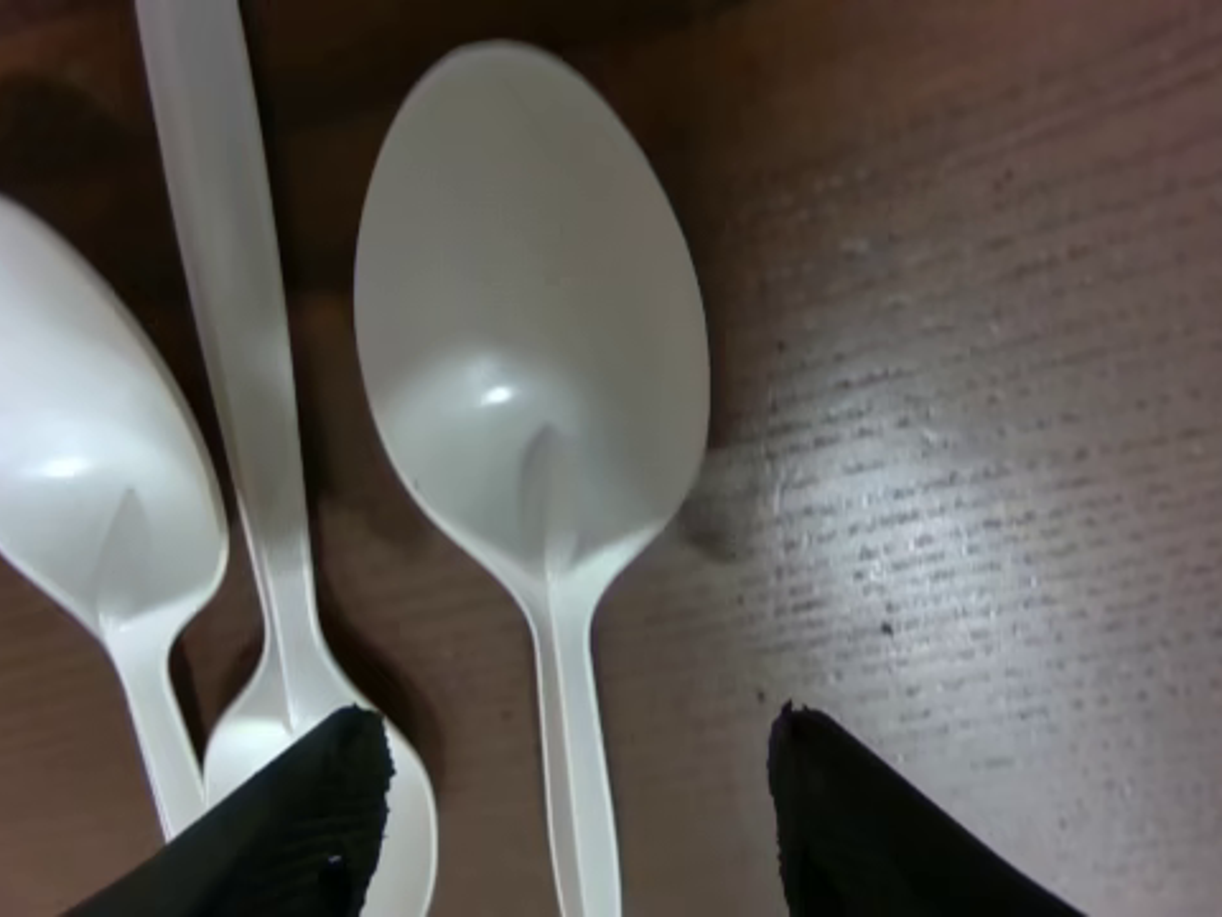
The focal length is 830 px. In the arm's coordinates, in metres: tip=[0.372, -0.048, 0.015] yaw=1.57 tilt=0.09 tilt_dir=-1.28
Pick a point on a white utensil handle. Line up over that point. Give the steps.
White utensil handle: at (571, 724)
Going straight down, the gripper lands at: (572, 647)
Offset right in the image ≈ 0.000 m
Offset up in the image ≈ -0.018 m
Image right, in the arm's axes = (cos(yaw), sin(yaw)) = (cos(1.57), sin(1.57)) = (0.001, 1.000)
Image up, in the arm's axes = (-sin(yaw), cos(yaw)) = (-1.000, 0.001)
Move = offset right × image right + offset up × image up = 0.000 × (0.001, 1.000) + (-0.018) × (-1.000, 0.001) = (0.018, 0.000) m
Goal = tip + move = (0.372, -0.048) + (0.018, 0.000) = (0.390, -0.048) m
Length of the move = √(0.018² + 0.000²) = 0.018 m
Lined up to begin with (within 0.02 m)? 0.018 < 0.02, so yes
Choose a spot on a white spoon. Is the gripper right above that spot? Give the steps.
White spoon: at (525, 284)
Going straight down, the gripper lands at: (572, 647)
Offset right in the image ≈ -0.005 m
Offset up in the image ≈ 0.050 m
Image right, in the arm's axes = (cos(yaw), sin(yaw)) = (cos(1.57), sin(1.57)) = (0.001, 1.000)
Image up, in the arm's axes = (-sin(yaw), cos(yaw)) = (-1.000, 0.001)
Move = offset right × image right + offset up × image up = -0.005 × (0.001, 1.000) + 0.050 × (-1.000, 0.001) = (-0.050, -0.005) m
Goal = tip + move = (0.372, -0.048) + (-0.050, -0.005) = (0.322, -0.053) m
Length of the move = √((-0.050)² + (-0.005)²) = 0.050 m
Lined up (within 0.02 m)? 0.050 ≥ 0.02, so no
